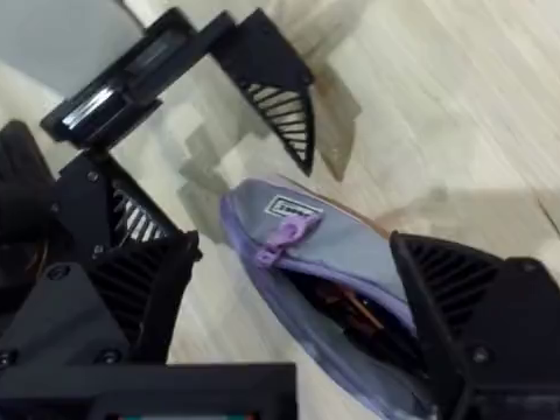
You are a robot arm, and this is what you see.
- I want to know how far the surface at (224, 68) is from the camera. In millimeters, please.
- 240 mm
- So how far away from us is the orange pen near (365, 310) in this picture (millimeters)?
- 290 mm
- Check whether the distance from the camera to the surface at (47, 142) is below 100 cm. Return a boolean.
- true
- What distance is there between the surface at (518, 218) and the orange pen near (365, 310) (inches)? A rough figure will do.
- 5 in
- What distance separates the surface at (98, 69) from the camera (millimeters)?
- 228 mm
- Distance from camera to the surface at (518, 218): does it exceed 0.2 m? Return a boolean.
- true
